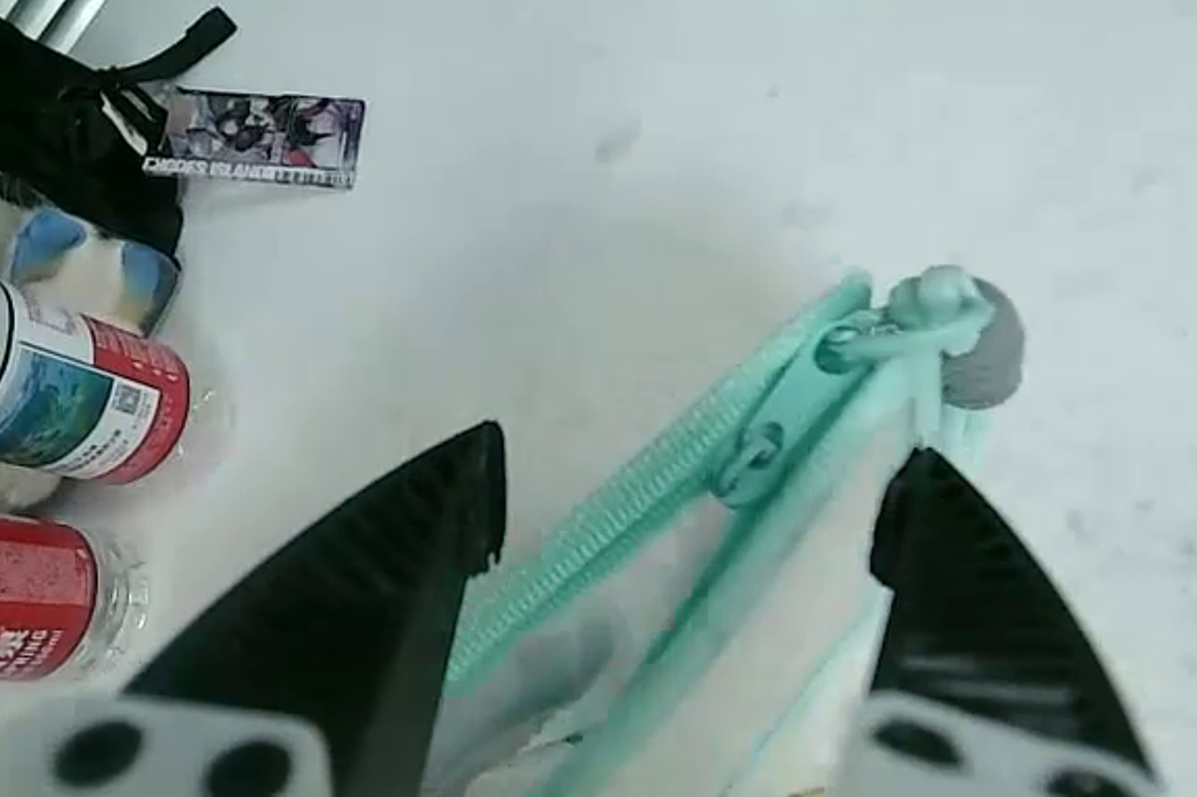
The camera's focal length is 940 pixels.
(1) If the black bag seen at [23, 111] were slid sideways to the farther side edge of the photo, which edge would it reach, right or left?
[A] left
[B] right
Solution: [B]
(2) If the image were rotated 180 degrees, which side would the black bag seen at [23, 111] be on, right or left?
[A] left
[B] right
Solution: [B]
